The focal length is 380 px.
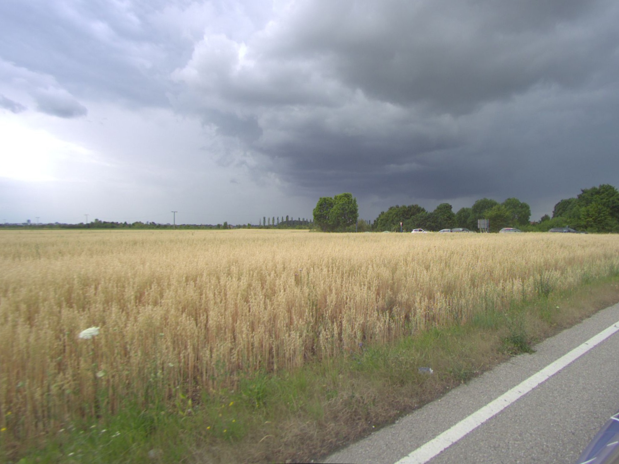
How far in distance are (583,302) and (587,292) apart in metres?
0.63

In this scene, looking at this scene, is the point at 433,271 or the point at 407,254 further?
the point at 407,254

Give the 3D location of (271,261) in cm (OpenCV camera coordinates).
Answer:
(-64, 48, 634)

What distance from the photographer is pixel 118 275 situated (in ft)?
15.0

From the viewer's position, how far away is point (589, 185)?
78.1 metres

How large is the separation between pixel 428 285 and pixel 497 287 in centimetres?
127

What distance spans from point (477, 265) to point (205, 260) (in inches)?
220

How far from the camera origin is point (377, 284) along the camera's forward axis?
22.3 feet

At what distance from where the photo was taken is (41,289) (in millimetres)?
3967

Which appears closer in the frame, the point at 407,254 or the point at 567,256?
the point at 407,254

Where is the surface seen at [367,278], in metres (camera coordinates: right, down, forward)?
(0.91, 0.71, 6.00)

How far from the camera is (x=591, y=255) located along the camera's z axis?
1172 centimetres

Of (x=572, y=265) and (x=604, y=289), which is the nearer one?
(x=604, y=289)

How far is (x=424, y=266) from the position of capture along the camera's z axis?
745 cm

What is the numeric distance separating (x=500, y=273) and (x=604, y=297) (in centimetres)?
186

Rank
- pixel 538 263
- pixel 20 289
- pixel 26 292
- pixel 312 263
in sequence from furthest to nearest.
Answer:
pixel 538 263, pixel 312 263, pixel 20 289, pixel 26 292

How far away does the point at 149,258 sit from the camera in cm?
644

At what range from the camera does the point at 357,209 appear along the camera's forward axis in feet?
238

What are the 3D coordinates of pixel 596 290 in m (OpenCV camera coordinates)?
(5.91, 1.16, 7.86)

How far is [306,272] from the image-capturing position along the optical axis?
19.9 ft

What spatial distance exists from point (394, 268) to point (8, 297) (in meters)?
5.58

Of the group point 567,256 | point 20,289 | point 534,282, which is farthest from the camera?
point 567,256

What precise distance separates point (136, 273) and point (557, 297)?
7.03m
